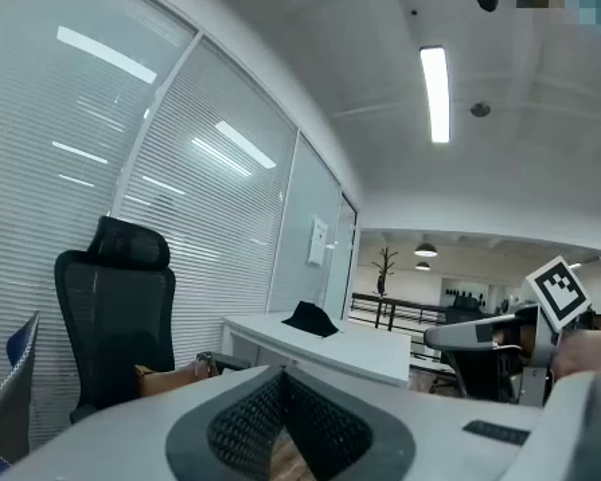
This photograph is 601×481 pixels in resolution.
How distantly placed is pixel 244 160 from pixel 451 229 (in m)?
3.15

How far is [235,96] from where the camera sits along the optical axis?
3.865 ft

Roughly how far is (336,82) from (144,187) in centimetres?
242.0

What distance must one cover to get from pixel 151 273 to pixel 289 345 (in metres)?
0.70

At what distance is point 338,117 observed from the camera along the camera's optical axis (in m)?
2.51

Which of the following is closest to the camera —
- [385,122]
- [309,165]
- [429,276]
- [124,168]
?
[124,168]

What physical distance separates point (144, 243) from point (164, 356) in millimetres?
493

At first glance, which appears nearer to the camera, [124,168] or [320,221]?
[124,168]

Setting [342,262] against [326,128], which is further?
[342,262]

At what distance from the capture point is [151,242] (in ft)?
2.34

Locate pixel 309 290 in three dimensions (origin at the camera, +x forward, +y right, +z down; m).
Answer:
(2.061, 0.102, 0.523)

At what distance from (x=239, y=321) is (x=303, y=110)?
6.524 feet

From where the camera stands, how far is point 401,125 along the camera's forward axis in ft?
8.46

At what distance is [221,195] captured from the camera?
112.2cm

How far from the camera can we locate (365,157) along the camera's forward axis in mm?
3497

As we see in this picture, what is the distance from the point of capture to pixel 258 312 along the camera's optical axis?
1400mm

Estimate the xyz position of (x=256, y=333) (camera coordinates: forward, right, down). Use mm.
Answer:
(961, -227, 483)

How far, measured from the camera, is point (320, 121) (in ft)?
7.23

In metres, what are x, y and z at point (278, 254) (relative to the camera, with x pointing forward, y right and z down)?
(1.598, -0.170, 0.111)

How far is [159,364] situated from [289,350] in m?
0.58

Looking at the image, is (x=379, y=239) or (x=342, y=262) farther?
(x=379, y=239)

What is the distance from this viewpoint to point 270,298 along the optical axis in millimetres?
1512

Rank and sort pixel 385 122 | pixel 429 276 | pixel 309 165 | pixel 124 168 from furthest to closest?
pixel 429 276 → pixel 385 122 → pixel 309 165 → pixel 124 168
